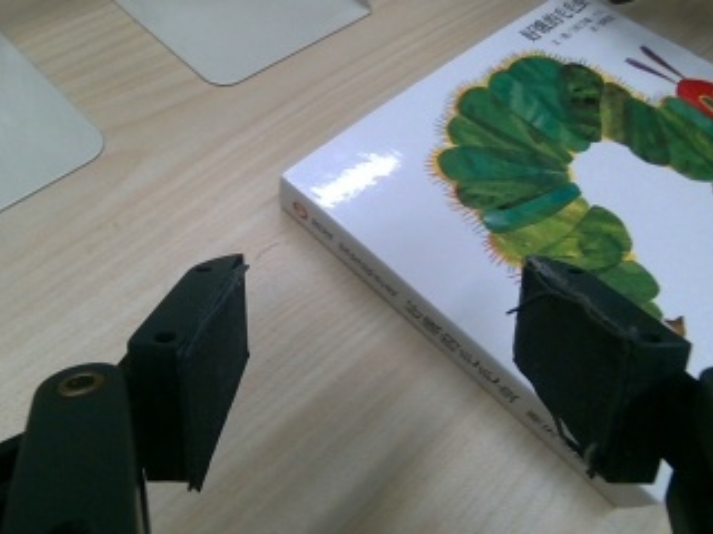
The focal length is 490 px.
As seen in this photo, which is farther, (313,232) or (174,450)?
(313,232)

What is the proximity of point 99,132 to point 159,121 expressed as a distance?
0.021 meters

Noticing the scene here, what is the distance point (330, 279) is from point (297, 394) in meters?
0.037

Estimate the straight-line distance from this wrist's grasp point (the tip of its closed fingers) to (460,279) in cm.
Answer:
3.1

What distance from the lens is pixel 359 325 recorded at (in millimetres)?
142

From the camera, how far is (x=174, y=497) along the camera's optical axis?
11.5 centimetres

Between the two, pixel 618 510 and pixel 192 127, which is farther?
pixel 192 127

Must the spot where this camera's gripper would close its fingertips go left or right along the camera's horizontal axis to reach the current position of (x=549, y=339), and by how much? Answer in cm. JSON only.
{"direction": "right", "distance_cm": 2.8}

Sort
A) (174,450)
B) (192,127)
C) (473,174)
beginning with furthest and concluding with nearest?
(192,127), (473,174), (174,450)

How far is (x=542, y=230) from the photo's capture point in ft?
0.479

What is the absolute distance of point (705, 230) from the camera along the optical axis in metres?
0.154

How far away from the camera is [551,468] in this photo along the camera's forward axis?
0.128 metres

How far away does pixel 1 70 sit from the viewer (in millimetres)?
177

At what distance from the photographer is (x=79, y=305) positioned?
0.136 metres

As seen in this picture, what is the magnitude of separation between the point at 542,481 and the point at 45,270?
0.497 ft

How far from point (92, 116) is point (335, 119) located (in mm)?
88

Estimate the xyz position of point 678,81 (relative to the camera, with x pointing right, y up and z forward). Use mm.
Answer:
(127, 74, 193)

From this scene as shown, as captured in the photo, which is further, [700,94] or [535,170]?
[700,94]

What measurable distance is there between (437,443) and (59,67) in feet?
0.629

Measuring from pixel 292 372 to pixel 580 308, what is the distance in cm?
8.0

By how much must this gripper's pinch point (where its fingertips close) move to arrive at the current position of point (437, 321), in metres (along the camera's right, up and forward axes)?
(0.016, -0.007, 0.019)

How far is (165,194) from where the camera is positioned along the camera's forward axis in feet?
0.519

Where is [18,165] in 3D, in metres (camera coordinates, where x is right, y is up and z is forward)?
(-0.112, 0.034, 0.157)

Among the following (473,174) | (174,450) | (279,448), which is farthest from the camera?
(473,174)

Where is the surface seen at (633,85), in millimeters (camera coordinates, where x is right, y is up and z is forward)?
(107, 70, 188)

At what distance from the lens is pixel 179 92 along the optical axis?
18.2 centimetres

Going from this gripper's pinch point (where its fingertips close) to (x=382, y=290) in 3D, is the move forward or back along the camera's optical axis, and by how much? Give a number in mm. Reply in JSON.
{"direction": "forward", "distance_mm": 31}
